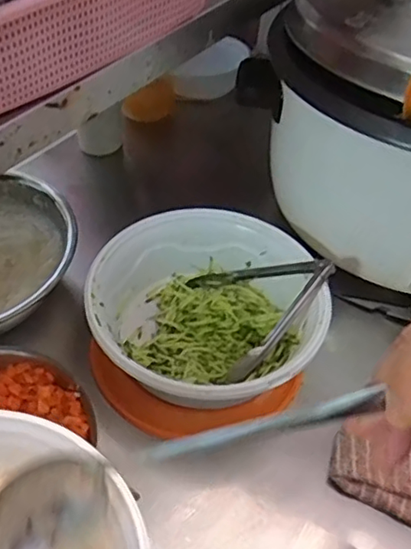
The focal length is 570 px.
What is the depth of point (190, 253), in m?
0.573
